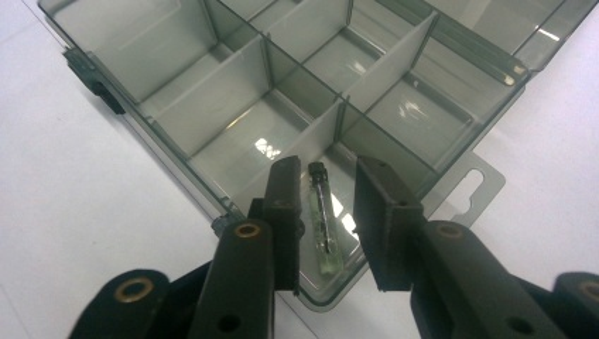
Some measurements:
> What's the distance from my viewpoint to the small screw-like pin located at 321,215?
Approx. 14.7 cm.
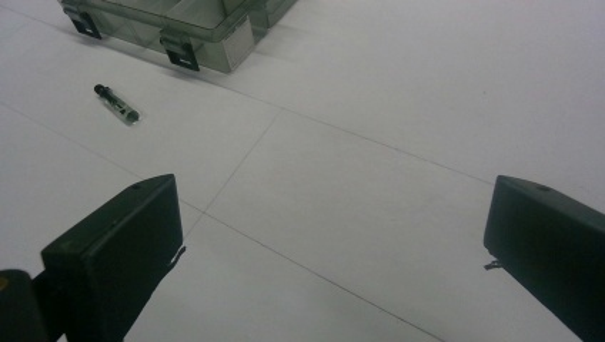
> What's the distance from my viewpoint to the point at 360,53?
Approx. 25.1 cm.
